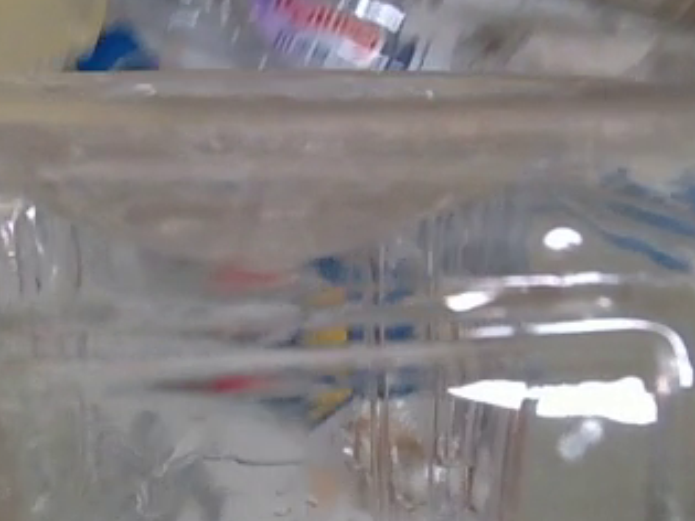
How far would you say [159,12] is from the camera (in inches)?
15.53

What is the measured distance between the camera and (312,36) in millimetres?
366

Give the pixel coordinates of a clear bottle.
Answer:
(270,411)

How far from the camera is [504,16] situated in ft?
1.60

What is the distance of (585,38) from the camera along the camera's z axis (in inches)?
17.13

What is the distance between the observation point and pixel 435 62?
17.84 inches
